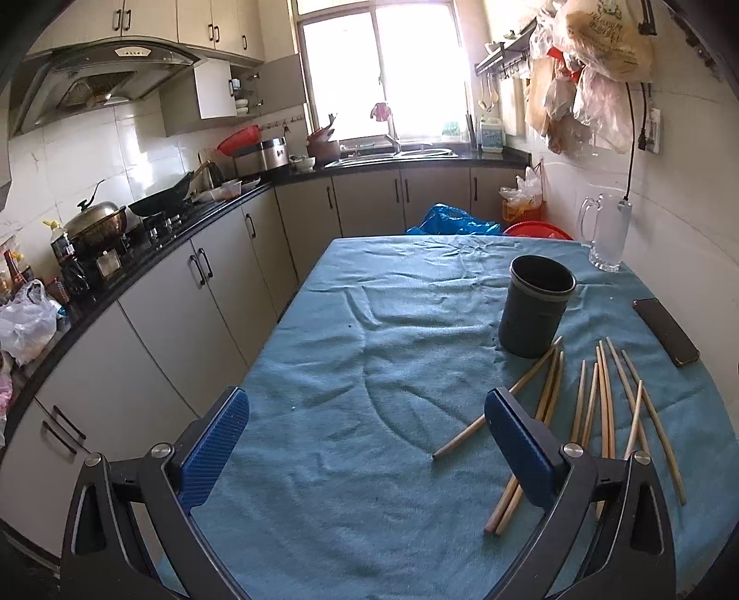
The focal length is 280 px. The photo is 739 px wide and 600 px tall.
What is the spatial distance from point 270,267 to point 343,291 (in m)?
1.17

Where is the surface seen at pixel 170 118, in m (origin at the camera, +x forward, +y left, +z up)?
(1.050, 1.125, 1.080)

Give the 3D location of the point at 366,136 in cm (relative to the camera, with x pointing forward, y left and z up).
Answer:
(179.8, 0.9, 124.7)

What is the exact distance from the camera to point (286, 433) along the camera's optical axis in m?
0.26

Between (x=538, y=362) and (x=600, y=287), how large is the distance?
10.51 inches

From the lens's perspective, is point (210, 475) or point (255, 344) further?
point (255, 344)

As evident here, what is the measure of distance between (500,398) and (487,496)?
0.16 meters

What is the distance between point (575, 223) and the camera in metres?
0.84

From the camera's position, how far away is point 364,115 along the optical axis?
1.71 meters

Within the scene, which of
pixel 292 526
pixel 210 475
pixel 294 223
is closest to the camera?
pixel 210 475

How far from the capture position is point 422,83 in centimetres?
149.8

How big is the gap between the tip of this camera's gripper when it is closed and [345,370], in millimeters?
206

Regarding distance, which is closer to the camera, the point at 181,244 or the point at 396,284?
the point at 396,284

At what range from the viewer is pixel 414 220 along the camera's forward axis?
1.50 meters

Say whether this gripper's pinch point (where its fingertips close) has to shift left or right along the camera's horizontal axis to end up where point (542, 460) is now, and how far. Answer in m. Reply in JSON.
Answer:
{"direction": "right", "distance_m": 0.052}

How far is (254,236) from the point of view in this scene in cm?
133.1

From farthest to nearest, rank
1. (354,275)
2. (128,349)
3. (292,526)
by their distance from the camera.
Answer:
1. (128,349)
2. (354,275)
3. (292,526)

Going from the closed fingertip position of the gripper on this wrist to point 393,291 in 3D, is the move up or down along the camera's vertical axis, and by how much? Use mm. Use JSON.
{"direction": "up", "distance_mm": 61}

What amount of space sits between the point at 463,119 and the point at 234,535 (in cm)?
218.9

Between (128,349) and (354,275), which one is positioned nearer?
(354,275)

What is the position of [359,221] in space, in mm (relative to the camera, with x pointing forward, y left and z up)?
(1551, 46, 485)

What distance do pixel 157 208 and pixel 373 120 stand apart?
1.32 meters

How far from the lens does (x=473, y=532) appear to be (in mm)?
162

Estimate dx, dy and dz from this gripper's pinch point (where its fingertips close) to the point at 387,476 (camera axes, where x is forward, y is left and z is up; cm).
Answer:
(8.8, -1.8, -11.3)

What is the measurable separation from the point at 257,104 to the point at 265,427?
2226 mm

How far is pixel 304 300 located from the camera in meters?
0.47

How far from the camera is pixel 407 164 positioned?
1.32 metres
